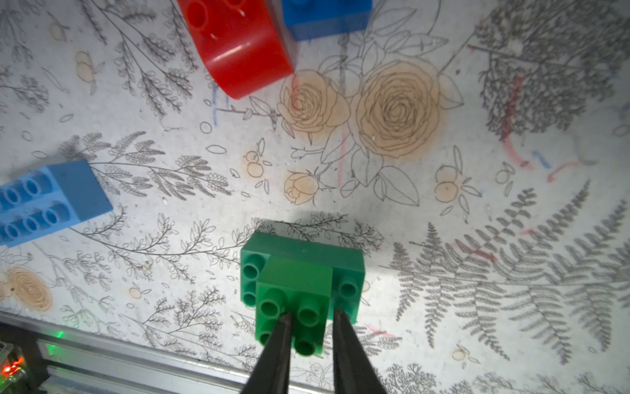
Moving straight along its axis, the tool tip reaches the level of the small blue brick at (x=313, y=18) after 1.4 in.
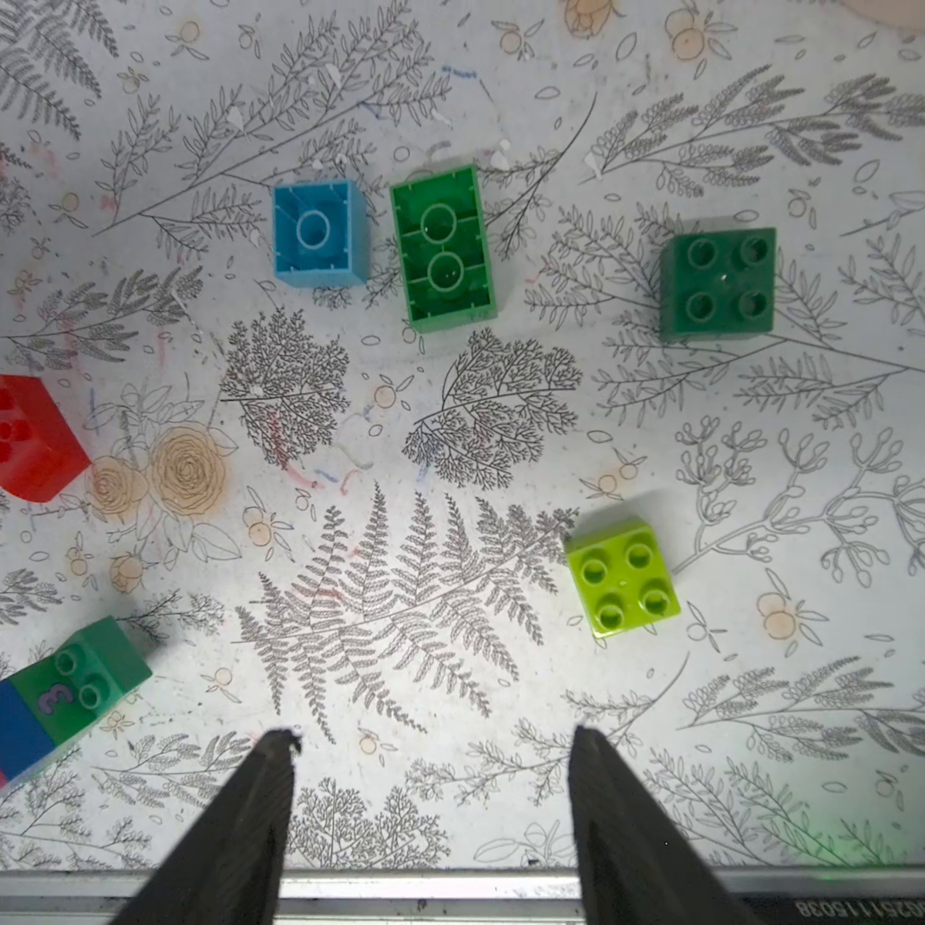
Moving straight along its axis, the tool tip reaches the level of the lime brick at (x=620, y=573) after 3.5 in.
